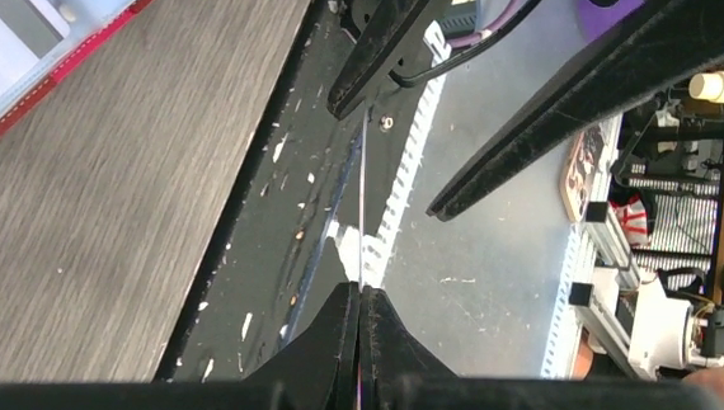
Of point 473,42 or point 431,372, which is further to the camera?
point 473,42

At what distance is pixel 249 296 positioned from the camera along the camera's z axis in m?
0.281

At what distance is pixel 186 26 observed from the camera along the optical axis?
24.9 cm

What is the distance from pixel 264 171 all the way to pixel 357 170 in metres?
0.073

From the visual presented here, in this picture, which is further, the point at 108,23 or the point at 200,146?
the point at 200,146

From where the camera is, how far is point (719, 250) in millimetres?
2313

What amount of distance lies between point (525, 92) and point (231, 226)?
37.4 cm

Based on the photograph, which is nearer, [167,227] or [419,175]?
[167,227]

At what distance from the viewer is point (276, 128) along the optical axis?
29.3cm

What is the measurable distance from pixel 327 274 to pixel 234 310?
6.8 centimetres

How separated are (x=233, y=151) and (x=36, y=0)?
0.104 metres

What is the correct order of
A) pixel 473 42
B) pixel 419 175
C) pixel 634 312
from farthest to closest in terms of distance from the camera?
pixel 634 312 > pixel 473 42 > pixel 419 175

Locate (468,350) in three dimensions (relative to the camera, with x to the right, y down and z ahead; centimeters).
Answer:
(9.2, 12.6, 46.9)

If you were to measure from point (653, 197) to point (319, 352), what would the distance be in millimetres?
3563

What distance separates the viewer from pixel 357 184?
0.343m

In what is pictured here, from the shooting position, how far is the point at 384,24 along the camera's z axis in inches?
4.89

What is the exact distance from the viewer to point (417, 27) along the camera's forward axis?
126mm

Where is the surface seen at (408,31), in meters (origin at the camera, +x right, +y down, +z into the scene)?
(0.010, -0.039, 0.124)

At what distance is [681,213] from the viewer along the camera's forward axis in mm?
3143

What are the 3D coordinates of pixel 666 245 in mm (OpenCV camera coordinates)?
(1751, 234, 3124)

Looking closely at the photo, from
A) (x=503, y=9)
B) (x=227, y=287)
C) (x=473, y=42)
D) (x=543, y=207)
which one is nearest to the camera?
(x=227, y=287)

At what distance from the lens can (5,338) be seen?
0.636ft

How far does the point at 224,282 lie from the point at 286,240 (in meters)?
0.045
